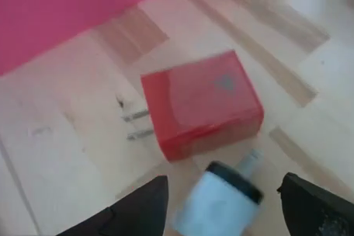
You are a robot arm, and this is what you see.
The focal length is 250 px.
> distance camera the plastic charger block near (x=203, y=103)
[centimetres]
The plastic charger block near (x=203, y=103) sits about 12.8 cm away.
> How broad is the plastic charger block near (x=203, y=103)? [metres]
Probably around 0.055 m.
